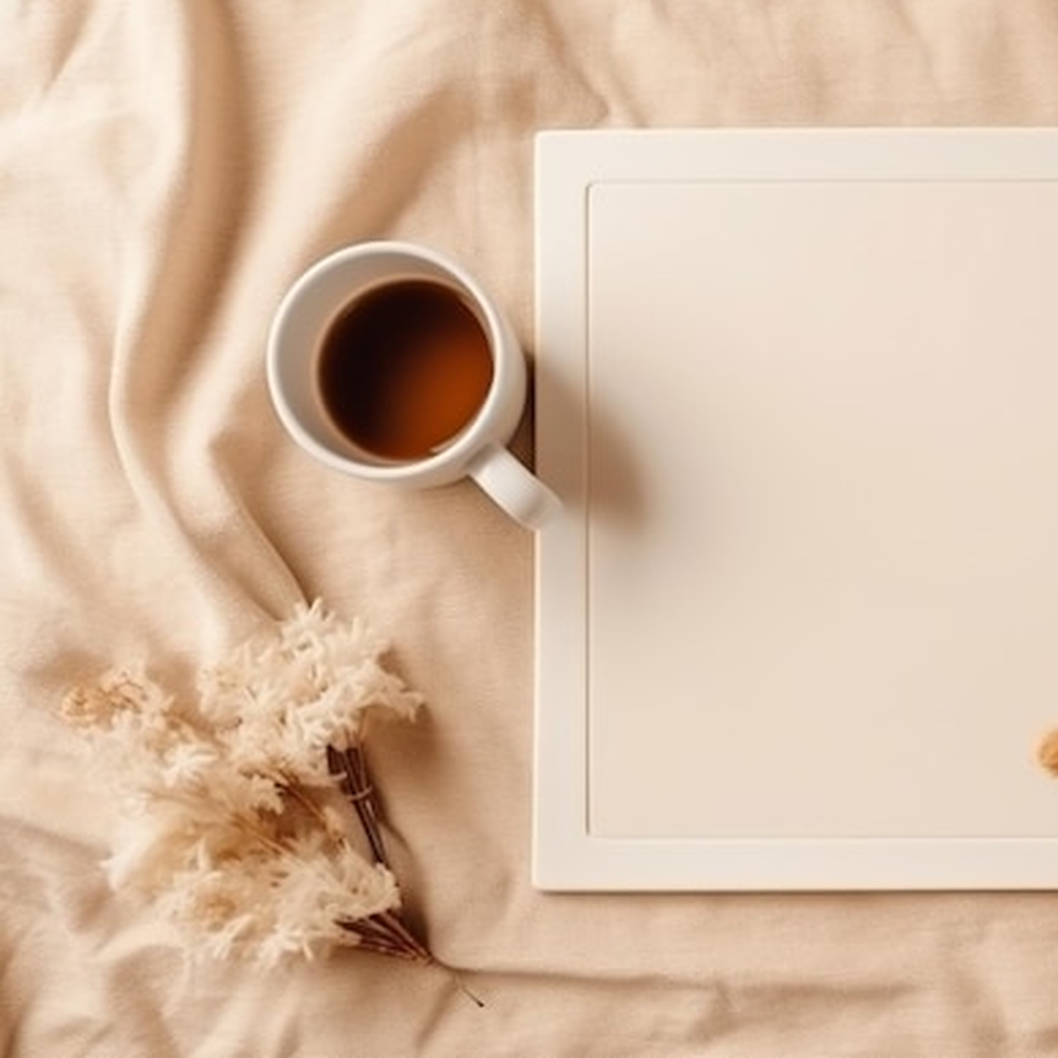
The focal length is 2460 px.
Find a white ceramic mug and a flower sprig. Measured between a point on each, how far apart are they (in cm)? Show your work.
White ceramic mug: at (467, 427), depth ≈ 81.5 cm
Flower sprig: at (256, 793), depth ≈ 82.1 cm
Offset in the image plane ≈ 14.2 cm
Depth offset = 82.1 - 81.5 = 0.6 cm
Straight-line distance = √(offset in the image plane² + depth offset²) = √(14.2² + 0.6²) = 14.2 cm
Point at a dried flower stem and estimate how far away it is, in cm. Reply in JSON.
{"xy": [400, 945], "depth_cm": 84.3}
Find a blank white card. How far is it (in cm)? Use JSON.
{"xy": [845, 495], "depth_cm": 84.9}
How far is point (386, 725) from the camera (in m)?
0.86
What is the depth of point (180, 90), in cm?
85.1
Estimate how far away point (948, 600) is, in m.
0.85
